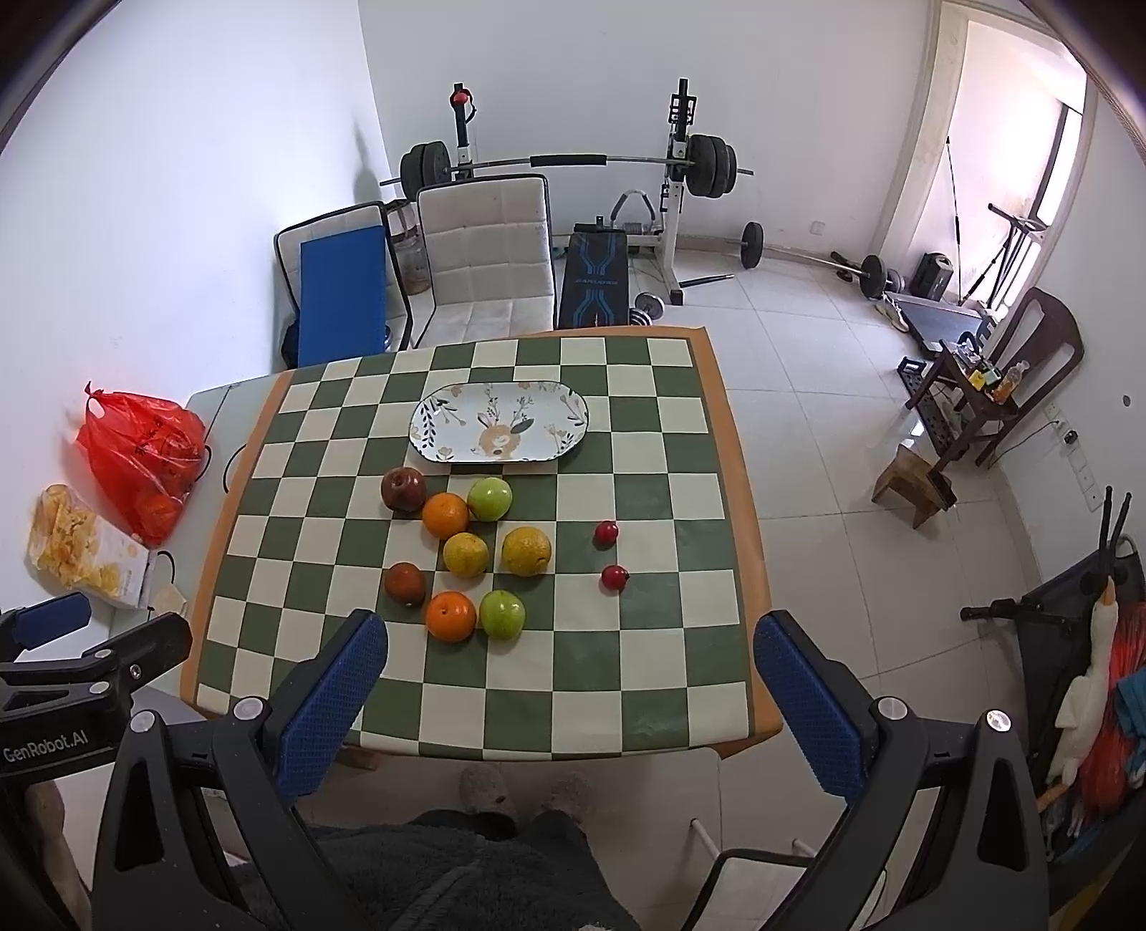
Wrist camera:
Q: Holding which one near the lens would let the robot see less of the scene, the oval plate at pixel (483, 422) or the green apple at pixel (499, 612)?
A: the oval plate
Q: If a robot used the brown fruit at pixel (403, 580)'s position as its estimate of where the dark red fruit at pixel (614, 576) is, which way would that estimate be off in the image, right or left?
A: left
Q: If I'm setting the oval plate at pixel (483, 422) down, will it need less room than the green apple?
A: no
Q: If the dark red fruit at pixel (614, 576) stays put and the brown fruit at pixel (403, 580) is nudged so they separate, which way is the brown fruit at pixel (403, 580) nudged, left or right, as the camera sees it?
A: left
